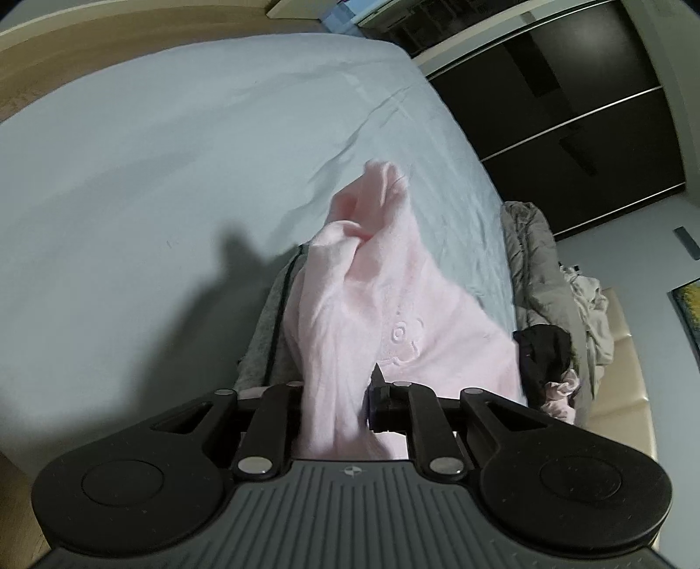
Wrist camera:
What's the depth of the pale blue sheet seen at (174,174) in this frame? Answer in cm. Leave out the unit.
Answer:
18.8
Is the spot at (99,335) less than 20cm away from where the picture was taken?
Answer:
Yes
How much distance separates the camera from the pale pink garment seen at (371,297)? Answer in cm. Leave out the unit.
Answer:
12.8
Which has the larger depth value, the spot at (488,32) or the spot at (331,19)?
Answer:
spot at (331,19)
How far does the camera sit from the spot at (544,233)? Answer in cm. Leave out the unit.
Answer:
124.1
